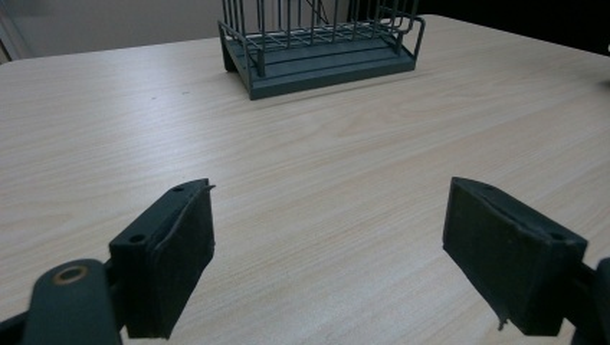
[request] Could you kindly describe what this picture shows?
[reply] It shows a light wood-grain surface with a dark wire rack at the back and two dark gripper fingers held apart in the foreground.
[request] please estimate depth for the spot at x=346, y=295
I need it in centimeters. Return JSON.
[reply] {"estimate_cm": 17.2}
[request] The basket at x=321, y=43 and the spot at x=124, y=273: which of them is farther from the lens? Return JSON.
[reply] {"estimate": "basket at x=321, y=43"}
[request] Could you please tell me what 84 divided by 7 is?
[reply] It is 12.
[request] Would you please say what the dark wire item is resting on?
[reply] The dark wire item is resting on a light wood-grain surface.
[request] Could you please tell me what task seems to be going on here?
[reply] The gripper is open and empty over the tabletop, perhaps about to approach something, but the exact task isn't clear.
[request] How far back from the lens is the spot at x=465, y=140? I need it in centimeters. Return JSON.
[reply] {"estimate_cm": 30.7}
